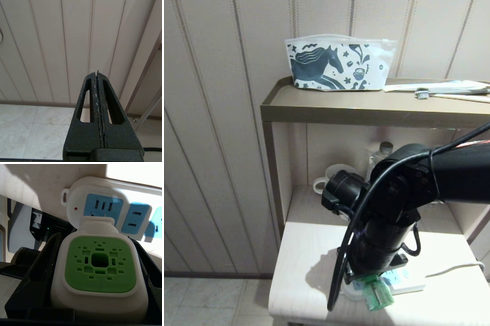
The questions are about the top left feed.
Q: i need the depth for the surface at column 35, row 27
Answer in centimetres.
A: 64.9cm
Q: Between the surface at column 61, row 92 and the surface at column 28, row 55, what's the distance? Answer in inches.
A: 13.3in
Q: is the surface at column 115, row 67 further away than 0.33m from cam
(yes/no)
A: yes
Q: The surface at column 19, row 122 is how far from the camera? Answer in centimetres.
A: 104.3cm
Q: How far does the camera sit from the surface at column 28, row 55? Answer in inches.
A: 30.3in
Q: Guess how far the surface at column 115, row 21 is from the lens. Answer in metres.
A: 0.605m
